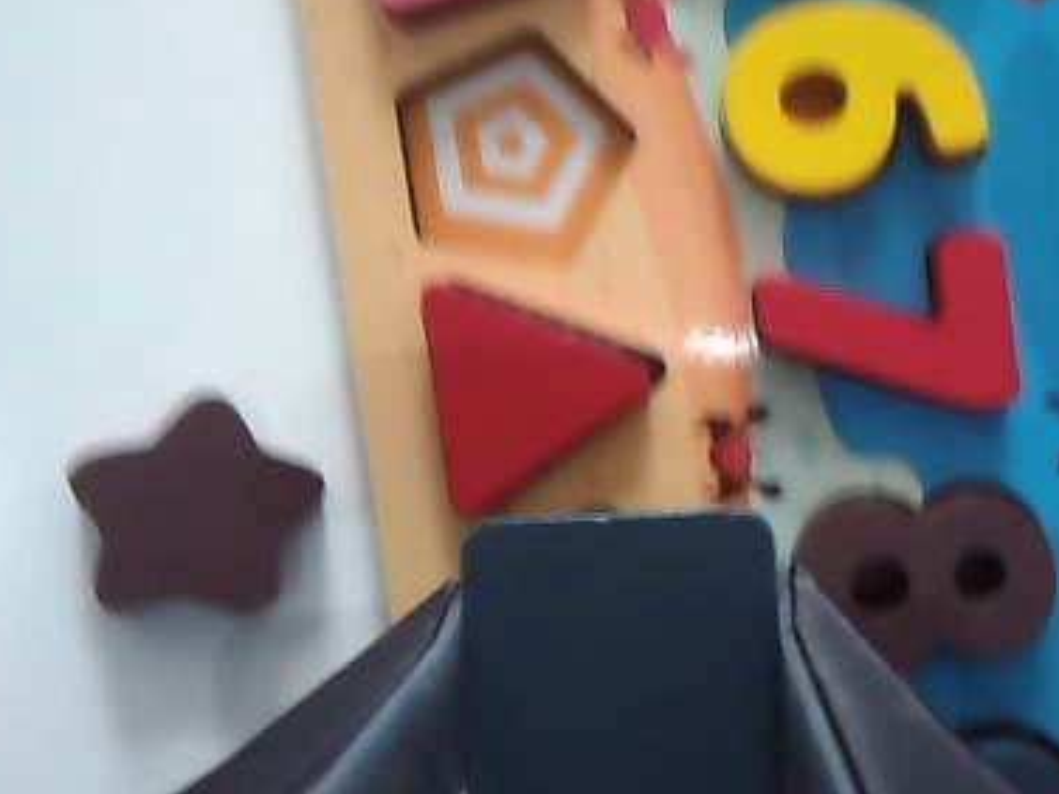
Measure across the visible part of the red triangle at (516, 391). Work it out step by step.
Physical span ≈ 3.2 cm
Opposite edges: (434, 403), (663, 371)
Apparent span = √((663 − 434)² + (403 − 371)²) = 231 px
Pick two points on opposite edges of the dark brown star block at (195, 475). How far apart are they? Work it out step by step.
Physical span ≈ 2.7 cm
Opposite edges: (195, 401), (195, 601)
Apparent span = 601 − 401 = 200 px
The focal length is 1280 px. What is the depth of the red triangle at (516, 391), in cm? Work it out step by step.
Distance from the camera = focal length × physical span / apparent span = 1280 × 3.2 / 231 = 17.7 cm
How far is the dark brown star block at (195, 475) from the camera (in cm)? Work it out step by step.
Distance from the camera = focal length × physical span / apparent span = 1280 × 2.7 / 200 = 17.3 cm
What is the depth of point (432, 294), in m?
0.178
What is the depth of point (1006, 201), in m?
0.186
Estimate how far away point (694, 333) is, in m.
0.185
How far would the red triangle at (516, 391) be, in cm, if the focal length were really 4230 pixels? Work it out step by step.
Distance from the camera = focal length × physical span / apparent span = 4230 × 3.2 / 231 = 58.6 cm
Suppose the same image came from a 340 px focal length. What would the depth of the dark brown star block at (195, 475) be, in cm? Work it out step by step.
Distance from the camera = focal length × physical span / apparent span = 340 × 2.7 / 200 = 4.6 cm
